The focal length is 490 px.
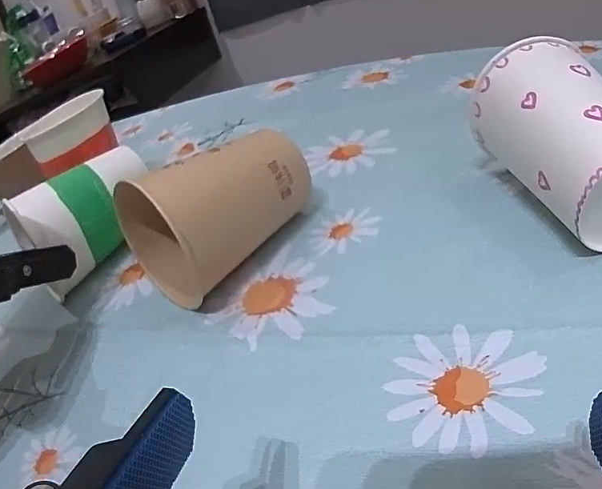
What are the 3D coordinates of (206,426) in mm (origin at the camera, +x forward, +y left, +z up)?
(179, 38, -69)

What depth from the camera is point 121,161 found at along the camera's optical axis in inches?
11.77

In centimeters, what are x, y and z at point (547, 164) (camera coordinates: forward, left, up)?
(17.9, -9.8, 3.3)

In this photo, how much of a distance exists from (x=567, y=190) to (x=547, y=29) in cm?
85.2

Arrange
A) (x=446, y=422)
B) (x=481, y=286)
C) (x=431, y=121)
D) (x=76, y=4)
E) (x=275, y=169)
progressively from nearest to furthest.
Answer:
(x=446, y=422)
(x=481, y=286)
(x=275, y=169)
(x=431, y=121)
(x=76, y=4)

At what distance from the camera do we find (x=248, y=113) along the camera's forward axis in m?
0.464

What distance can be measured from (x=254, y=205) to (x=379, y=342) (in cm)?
9.0

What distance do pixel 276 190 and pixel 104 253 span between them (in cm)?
12.5

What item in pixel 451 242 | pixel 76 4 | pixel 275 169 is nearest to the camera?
pixel 451 242

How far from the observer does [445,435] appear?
0.472ft

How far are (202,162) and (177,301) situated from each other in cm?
7.1

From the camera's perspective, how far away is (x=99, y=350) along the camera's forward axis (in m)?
0.239

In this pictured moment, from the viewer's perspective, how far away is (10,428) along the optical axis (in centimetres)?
21.3

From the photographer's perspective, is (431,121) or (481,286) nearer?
(481,286)

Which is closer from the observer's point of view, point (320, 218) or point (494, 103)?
point (494, 103)

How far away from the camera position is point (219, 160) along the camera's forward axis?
23.2cm

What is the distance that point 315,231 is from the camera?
262 millimetres

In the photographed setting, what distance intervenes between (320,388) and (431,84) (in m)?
0.301

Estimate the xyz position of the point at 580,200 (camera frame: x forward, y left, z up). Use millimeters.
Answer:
(161, -103, 17)

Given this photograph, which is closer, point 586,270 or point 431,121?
point 586,270

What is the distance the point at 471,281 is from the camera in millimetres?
195

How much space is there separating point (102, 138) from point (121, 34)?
84.6 cm

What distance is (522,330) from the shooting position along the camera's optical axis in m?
0.166
